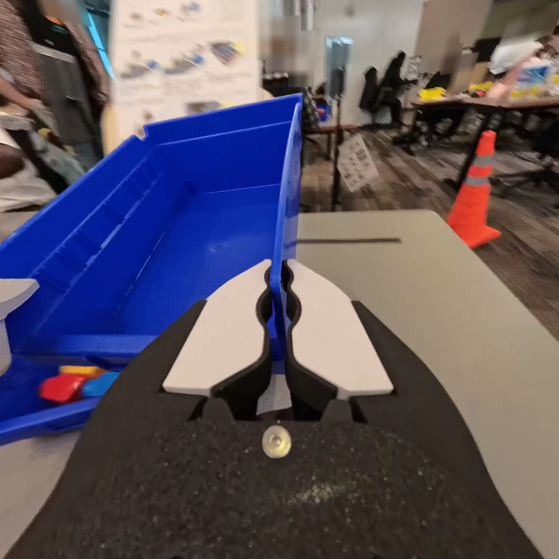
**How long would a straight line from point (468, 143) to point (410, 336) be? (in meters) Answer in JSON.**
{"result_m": 5.17}

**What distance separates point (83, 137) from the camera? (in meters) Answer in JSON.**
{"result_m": 1.05}

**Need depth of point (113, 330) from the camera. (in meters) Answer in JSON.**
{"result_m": 0.23}

